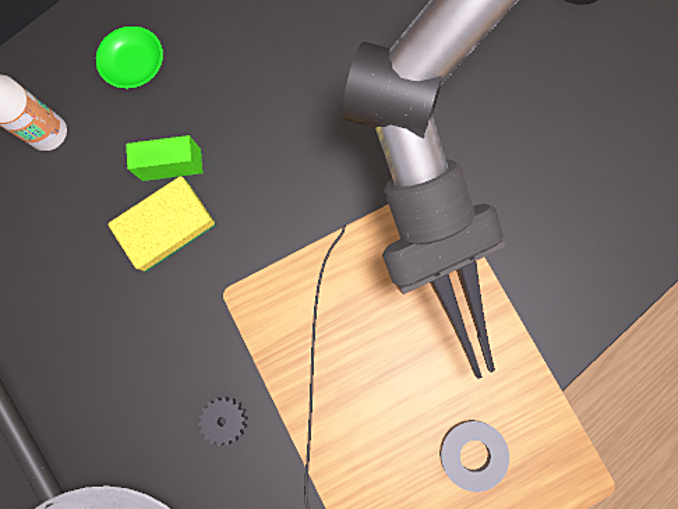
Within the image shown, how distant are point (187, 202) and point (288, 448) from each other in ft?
0.960

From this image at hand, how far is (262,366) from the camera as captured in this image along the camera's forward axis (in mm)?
656

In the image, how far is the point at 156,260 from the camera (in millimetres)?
672

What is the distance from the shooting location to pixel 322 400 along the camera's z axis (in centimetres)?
64.4

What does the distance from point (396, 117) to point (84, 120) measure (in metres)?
0.455

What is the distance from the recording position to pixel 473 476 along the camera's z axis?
600mm

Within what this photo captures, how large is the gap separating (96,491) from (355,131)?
47.7cm

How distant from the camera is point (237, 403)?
63.6 centimetres

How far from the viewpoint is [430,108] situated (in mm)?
429

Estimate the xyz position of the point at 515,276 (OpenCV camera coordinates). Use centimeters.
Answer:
(20.0, 2.5, 65.5)

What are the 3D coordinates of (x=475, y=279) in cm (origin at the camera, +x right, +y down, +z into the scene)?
(12.1, 2.2, 51.6)

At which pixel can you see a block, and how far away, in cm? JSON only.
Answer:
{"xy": [163, 158], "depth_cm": 66.2}

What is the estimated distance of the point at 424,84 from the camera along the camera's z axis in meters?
0.428

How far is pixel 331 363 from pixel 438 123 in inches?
12.10

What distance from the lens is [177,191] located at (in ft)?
2.205

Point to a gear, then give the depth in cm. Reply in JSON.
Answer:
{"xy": [216, 427], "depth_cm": 63.2}

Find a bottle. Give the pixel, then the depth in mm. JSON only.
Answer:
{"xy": [10, 106], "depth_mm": 627}
